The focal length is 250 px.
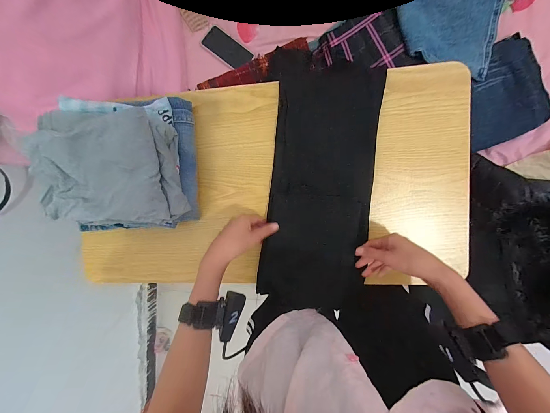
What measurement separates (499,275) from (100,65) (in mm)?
1270

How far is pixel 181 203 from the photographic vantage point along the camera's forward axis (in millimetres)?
455

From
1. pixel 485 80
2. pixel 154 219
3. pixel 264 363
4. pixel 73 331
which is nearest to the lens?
pixel 264 363

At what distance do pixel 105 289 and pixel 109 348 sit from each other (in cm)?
27.5

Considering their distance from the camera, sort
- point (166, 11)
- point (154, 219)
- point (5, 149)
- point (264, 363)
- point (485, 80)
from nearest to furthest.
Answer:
point (264, 363) < point (154, 219) < point (5, 149) < point (485, 80) < point (166, 11)

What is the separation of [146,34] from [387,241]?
0.789 meters

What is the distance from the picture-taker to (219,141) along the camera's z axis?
19.46 inches

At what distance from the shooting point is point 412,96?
1.464 feet

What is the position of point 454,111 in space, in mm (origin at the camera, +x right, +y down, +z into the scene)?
(315, -167, 438)

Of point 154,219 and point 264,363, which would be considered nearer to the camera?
point 264,363

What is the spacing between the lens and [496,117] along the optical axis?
67.3 cm

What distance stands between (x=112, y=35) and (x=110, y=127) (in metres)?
0.376

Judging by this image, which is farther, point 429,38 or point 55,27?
point 429,38

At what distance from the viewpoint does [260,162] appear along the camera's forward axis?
494mm

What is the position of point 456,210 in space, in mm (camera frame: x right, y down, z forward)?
(330, 7, 453)

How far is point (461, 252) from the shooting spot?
45.5 centimetres

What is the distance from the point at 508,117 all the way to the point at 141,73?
0.983m

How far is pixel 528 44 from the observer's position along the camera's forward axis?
0.644 metres

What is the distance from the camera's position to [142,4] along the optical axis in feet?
2.271

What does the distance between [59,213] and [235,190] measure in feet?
1.034

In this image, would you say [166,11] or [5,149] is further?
[166,11]

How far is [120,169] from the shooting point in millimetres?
407

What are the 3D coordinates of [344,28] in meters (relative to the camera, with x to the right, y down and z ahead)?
(0.184, -0.470, 0.659)
